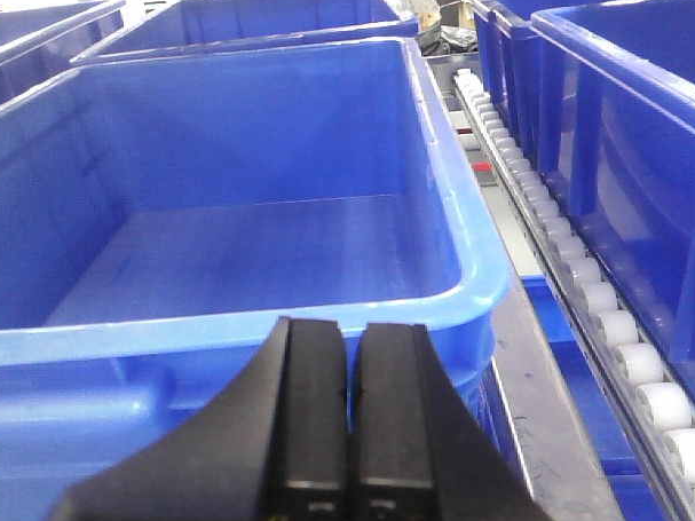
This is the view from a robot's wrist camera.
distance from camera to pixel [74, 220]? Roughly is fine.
50 centimetres
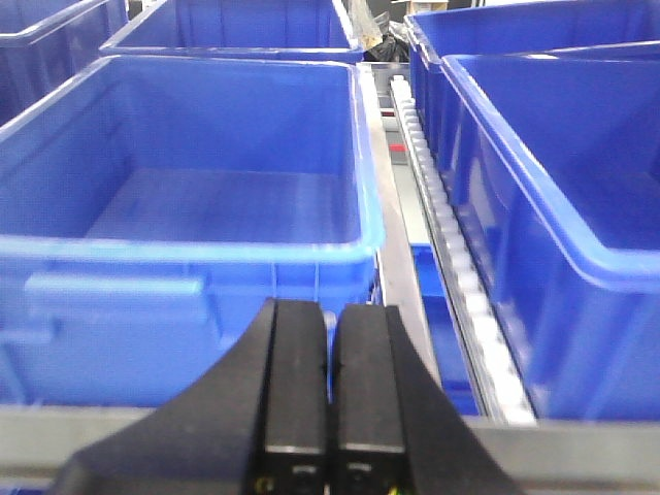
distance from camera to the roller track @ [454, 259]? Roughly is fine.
60 centimetres
